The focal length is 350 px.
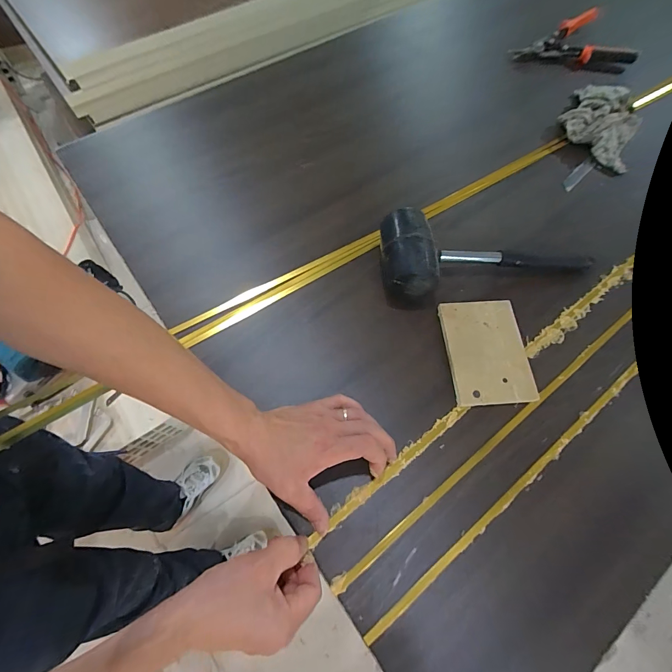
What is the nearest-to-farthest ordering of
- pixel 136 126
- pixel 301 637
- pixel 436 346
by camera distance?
pixel 436 346 → pixel 136 126 → pixel 301 637

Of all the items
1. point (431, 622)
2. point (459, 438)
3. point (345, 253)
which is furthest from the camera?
point (345, 253)

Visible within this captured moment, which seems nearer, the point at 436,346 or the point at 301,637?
the point at 436,346

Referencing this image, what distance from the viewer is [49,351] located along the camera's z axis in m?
0.258

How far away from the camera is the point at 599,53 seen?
0.719 m

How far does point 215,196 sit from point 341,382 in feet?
1.180

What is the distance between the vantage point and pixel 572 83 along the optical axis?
0.704 meters

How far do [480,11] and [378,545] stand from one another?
104.8 cm

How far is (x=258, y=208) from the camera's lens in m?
0.547

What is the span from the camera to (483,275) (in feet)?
1.647

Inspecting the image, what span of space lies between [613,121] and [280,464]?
0.763 metres

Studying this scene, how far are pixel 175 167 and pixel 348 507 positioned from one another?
57.4cm

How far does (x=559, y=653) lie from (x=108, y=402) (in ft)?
3.788

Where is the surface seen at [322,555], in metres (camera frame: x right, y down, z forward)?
(-0.015, 0.227, 0.360)

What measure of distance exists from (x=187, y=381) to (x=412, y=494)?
0.874 feet

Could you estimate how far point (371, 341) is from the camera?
461 millimetres

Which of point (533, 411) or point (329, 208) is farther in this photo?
point (329, 208)

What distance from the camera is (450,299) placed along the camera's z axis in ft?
1.608

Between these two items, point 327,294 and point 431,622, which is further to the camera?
point 327,294

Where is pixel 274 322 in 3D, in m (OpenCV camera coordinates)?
(-0.082, -0.019, 0.465)

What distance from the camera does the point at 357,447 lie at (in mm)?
349

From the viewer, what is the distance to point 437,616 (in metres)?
0.339

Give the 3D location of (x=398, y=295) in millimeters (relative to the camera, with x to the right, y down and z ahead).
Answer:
(87, -56, 484)
